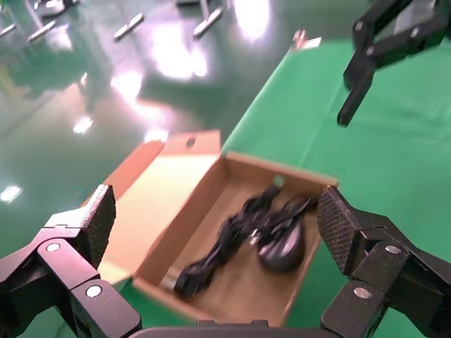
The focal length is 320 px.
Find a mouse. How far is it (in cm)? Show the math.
Position in the image: (281, 253)
Opposite edges: (266, 268), (303, 237)
Apparent span = √((303 − 266)² + (268 − 237)²) = 48 px
Physical span ≈ 6.2 cm
Depth = focal length × physical span / apparent span = 320 × 6.2 / 48 = 41.3 cm
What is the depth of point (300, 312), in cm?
37.1
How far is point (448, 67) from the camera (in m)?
0.628
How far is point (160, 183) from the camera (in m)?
0.554
